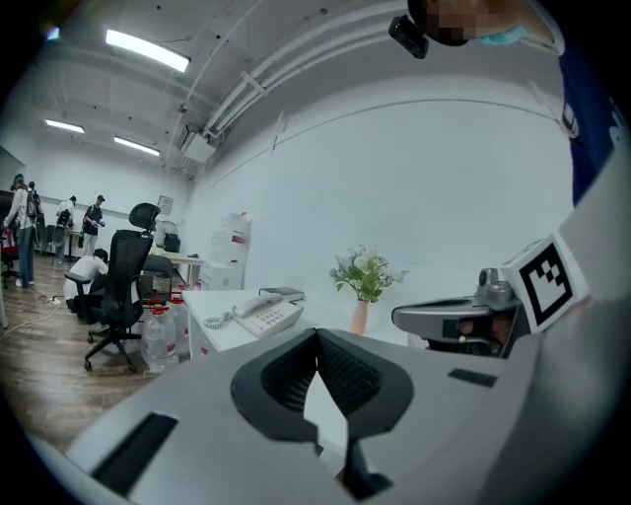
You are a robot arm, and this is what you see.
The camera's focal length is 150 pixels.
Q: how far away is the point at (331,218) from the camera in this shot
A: Close to 87.0 cm.
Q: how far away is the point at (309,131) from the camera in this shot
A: Close to 110.9 cm.
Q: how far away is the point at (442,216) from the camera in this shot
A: Close to 54.1 cm.
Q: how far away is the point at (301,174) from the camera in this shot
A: Close to 107.3 cm.
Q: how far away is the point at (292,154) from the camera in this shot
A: Close to 117.9 cm.
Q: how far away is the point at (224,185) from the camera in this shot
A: Close to 204.2 cm.
